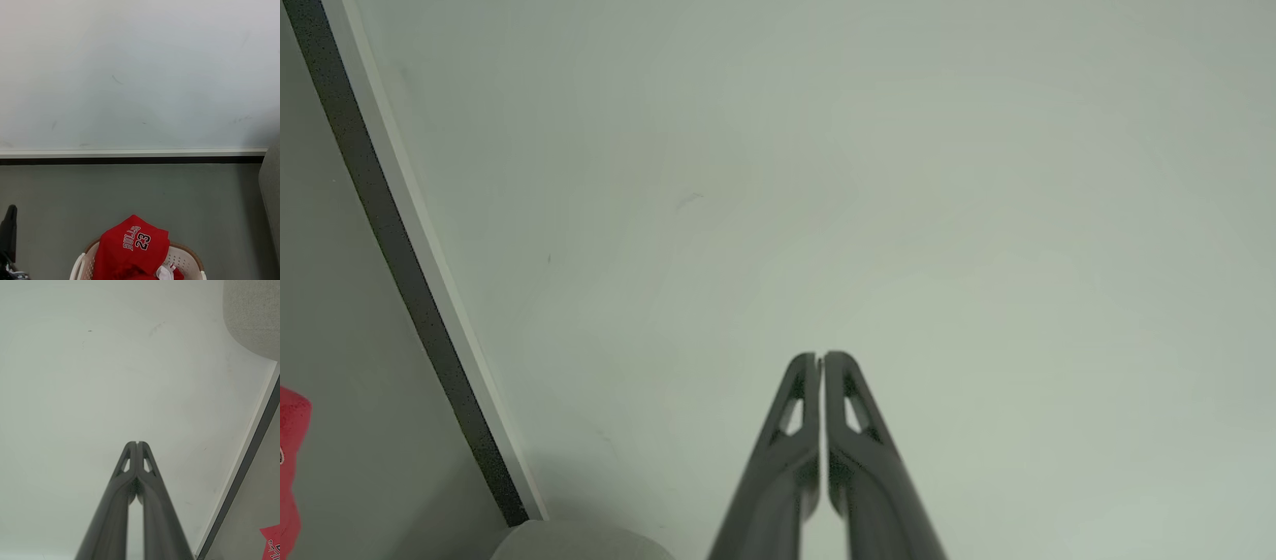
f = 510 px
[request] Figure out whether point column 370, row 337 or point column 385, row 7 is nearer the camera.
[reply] Point column 385, row 7 is nearer the lens.
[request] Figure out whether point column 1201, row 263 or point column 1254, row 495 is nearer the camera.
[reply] Point column 1201, row 263 is nearer the lens.
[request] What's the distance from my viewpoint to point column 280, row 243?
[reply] Estimated at 51.2 centimeters.
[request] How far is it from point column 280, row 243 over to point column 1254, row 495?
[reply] The distance is about 133.0 centimeters.
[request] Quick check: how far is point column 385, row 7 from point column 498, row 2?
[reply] approx 12.0 centimeters
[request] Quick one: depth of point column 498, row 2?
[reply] 51.5 centimeters or so.
